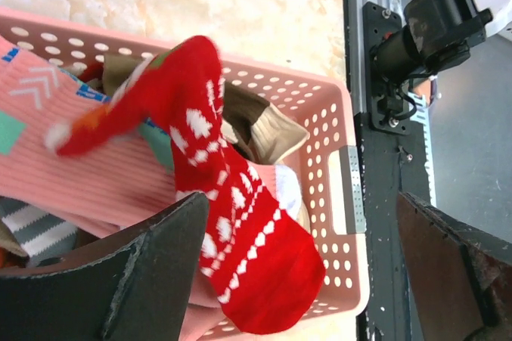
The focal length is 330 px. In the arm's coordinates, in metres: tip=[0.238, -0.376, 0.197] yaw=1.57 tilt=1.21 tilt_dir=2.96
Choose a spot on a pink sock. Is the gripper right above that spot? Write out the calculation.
Pink sock: at (28, 167)
Where the gripper would land: (252, 218)
Error right in the image: about -0.121 m
Error up in the image: about 0.020 m
Image right, in the arm's axes = (cos(yaw), sin(yaw)) = (cos(1.57), sin(1.57)) = (0.001, 1.000)
Image up, in the arm's axes = (-sin(yaw), cos(yaw)) = (-1.000, 0.001)
Move = error right * image right + error up * image up = -0.121 * (0.001, 1.000) + 0.020 * (-1.000, 0.001) = (-0.020, -0.121) m
New position = tip + move = (0.238, -0.376) + (-0.020, -0.121) = (0.218, -0.497) m
Length of the move = sqrt((-0.020)^2 + (-0.121)^2) = 0.123 m
Lined up (within 0.02 m)? 0.123 >= 0.02, so no
